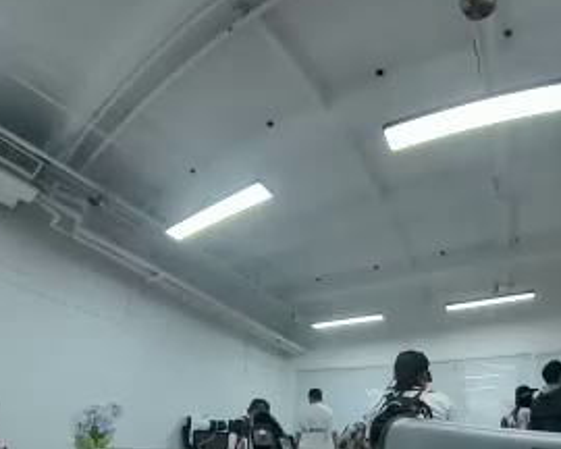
The spot at (32,358) sits 2.40 metres from the camera.
The spot at (98,306) sits 3.23 metres from the camera.
The spot at (204,308) sits 4.36 metres from the camera.
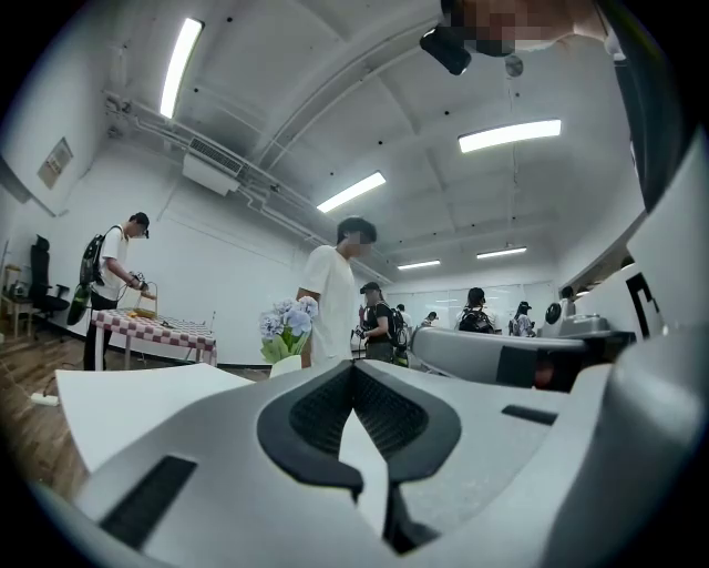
The spot at (280,200) sits 3.11 metres from the camera.
The flowers located at (285,323) sits 0.29 metres from the camera.
The spot at (350,203) sits 3.49 metres from the camera.
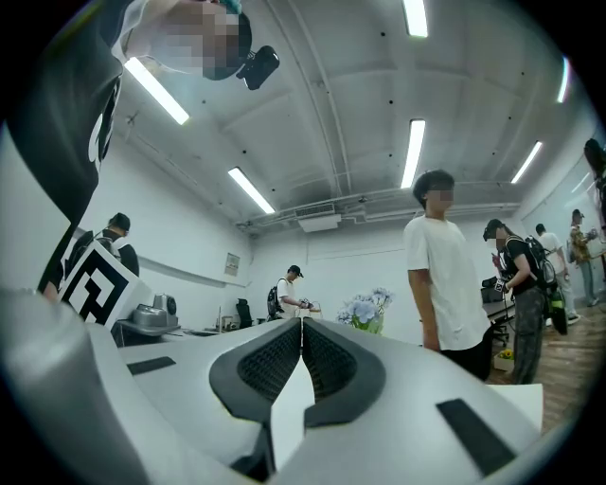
The spot at (380,183) sits 2.91 metres from the camera.
The spot at (277,181) sits 2.76 metres from the camera.
The spot at (266,233) sits 4.18 metres from the camera.
